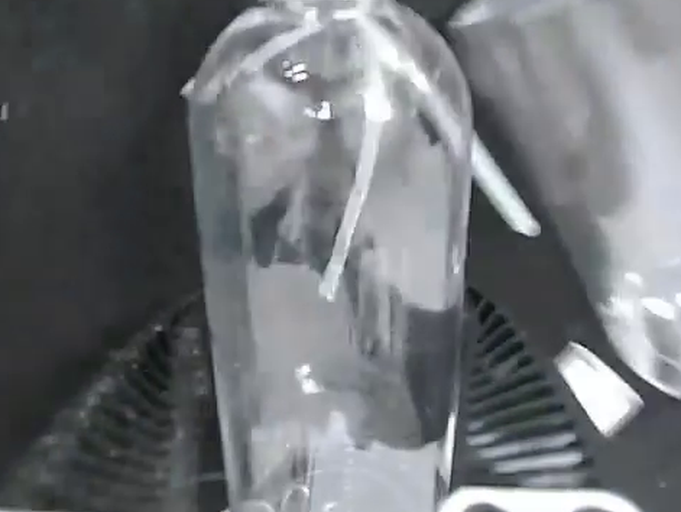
Operator: What's the camera depth reading for the surface at (593, 262)? (Unit: millimeters) No need to be exact.
Robot: 140 mm
Operator: Determine the distance from the surface at (593, 262) to the surface at (94, 208). (Unit: millimeters) No need to be exact.
Robot: 103 mm
Operator: Guess how far the surface at (626, 505) is from the lens. (Unit: millimeters) No need to be exact.
Robot: 80 mm
Operator: Compute the norm of the vector from the surface at (651, 15) to the surface at (116, 446). (Unit: millimeters) No need to be exact.
Robot: 118 mm
Operator: quick q: the surface at (651, 15) farther from cam than the surface at (476, 460)? Answer yes or no.
Robot: Yes
Operator: From where this photo was taken, how far away is the surface at (116, 446)? (Unit: millimeters) No need to be exact.
Robot: 92 mm
Operator: Let me know the depth of the surface at (26, 321). (Unit: millimeters) No need to be exact.
Robot: 131 mm
Operator: Please tell me the depth of the surface at (94, 208) as seen from the camera. (Unit: millimeters) No need to be exact.
Robot: 125 mm
